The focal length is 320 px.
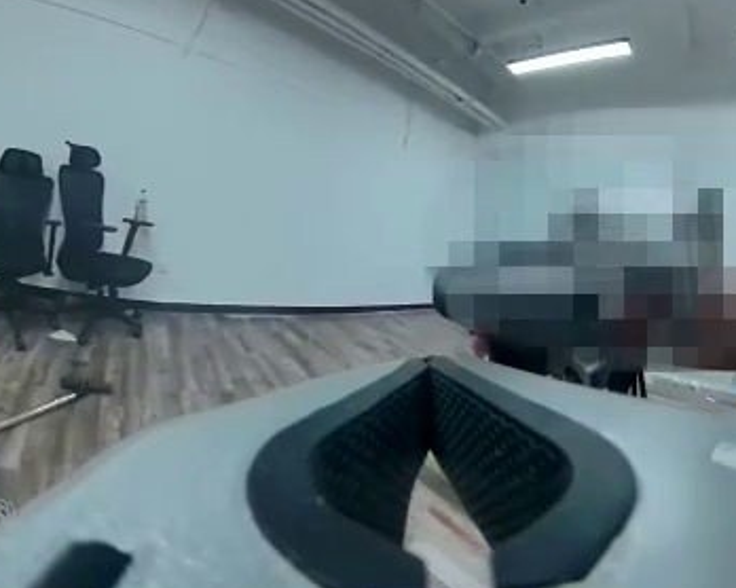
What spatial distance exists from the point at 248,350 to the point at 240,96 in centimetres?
210.3

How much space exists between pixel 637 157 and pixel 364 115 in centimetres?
309.5

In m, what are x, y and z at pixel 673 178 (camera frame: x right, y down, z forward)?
(3.103, -0.990, 2.233)

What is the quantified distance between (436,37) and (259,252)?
3.183m

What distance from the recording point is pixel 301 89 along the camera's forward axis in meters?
2.661

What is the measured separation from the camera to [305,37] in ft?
8.139

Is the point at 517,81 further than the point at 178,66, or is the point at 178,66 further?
the point at 517,81

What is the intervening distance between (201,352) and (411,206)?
271.1 cm

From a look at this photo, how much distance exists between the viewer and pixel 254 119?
2.547 meters

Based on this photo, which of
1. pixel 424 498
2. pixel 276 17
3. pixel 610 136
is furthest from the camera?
pixel 610 136

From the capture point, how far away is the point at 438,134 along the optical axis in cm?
368.8

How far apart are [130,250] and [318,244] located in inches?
66.76

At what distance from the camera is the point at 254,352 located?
2.395 meters

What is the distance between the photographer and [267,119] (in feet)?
8.534

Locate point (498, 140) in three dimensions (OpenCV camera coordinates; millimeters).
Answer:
(1834, -2129, 3913)

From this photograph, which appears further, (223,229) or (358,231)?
(358,231)

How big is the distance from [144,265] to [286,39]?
2.331 meters

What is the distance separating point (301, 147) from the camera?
9.367ft

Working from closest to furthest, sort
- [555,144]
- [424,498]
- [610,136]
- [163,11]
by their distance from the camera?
[424,498] → [163,11] → [610,136] → [555,144]

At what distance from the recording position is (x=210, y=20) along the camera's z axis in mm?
2014

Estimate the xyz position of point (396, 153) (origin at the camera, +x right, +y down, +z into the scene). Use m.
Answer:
(0.304, -1.610, 3.432)

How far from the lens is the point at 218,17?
2040mm

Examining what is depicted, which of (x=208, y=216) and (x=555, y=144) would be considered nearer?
(x=208, y=216)
